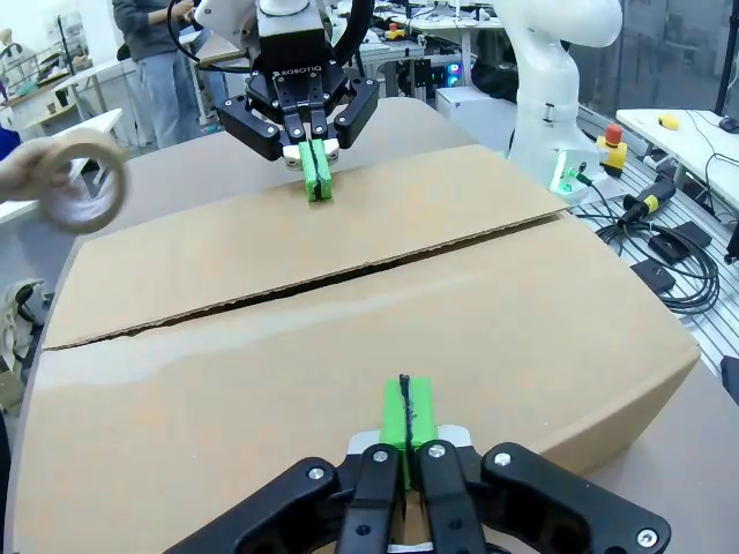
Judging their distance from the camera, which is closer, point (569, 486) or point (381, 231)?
point (569, 486)

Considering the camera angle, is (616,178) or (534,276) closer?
(534,276)

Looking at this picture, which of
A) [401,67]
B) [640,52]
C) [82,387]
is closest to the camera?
[82,387]

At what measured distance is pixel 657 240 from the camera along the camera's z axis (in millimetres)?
590

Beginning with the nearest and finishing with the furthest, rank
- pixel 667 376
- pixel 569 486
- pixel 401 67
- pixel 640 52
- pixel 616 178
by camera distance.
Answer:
pixel 569 486, pixel 667 376, pixel 616 178, pixel 401 67, pixel 640 52

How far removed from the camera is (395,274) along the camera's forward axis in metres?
0.224

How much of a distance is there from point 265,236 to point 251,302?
0.056 m

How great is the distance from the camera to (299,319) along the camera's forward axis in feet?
0.671

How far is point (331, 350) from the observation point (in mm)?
187

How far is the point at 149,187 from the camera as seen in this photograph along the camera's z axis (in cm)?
57.6

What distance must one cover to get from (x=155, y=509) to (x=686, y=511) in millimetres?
307

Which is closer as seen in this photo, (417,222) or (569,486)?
(569,486)

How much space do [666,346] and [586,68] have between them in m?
3.717

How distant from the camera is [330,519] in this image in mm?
96

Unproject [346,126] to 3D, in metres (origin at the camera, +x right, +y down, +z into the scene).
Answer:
(-0.014, -0.111, 0.286)

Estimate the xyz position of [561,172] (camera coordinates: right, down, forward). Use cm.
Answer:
(35.1, -19.6, 68.1)

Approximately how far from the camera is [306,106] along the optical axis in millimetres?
286

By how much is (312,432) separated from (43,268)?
2.747 metres

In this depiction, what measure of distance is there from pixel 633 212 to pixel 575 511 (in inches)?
27.35

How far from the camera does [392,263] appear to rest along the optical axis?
9.18 inches

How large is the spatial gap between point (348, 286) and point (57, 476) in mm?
178

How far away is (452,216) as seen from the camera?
0.255 m

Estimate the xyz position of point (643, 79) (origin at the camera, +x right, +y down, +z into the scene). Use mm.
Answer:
(2127, -1555, 2444)
